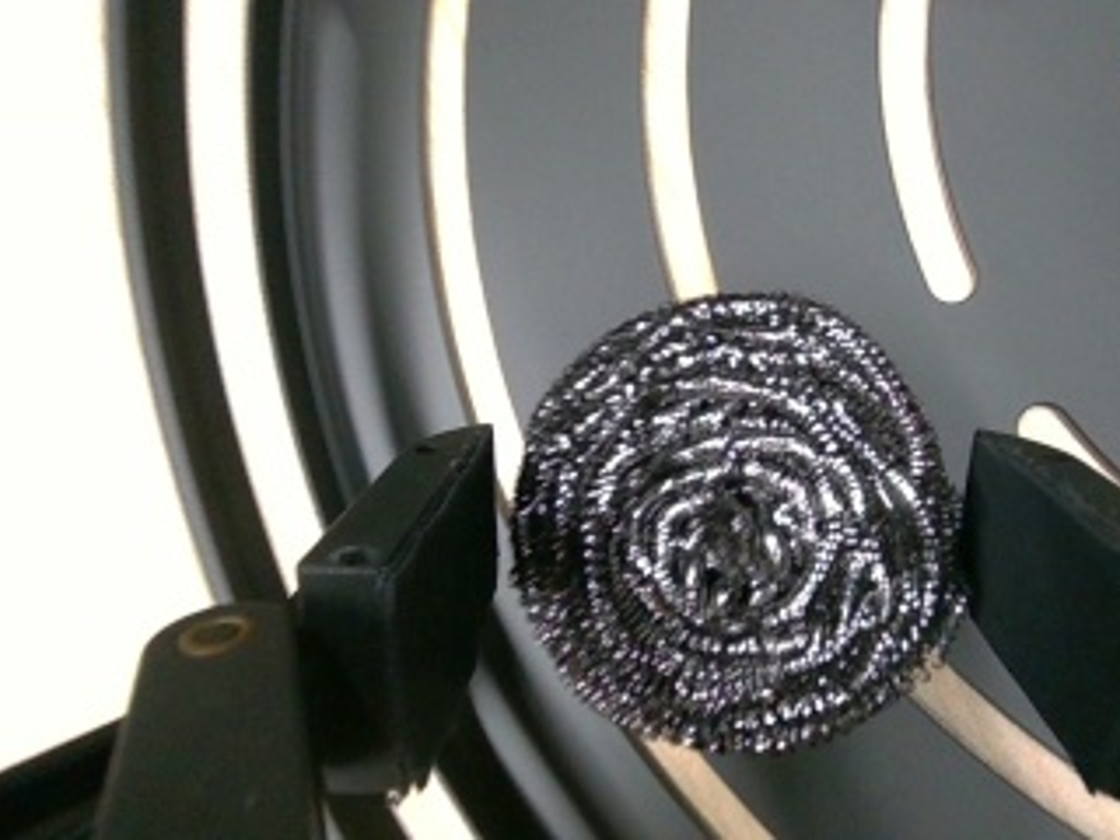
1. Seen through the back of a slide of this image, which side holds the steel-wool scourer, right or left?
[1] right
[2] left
2
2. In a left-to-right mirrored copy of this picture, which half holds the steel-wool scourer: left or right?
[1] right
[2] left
2
